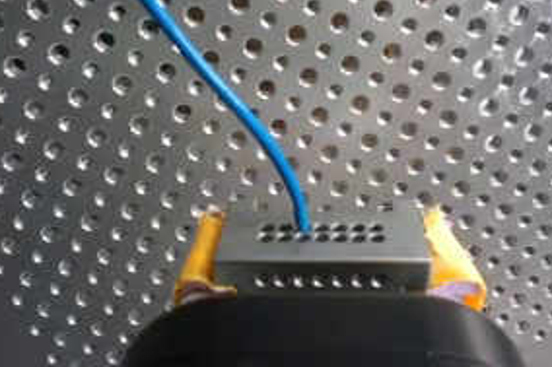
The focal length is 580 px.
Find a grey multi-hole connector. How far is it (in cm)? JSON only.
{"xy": [362, 253], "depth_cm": 10.9}
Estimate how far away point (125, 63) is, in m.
0.257
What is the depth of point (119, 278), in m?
0.299
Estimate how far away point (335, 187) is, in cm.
29.9
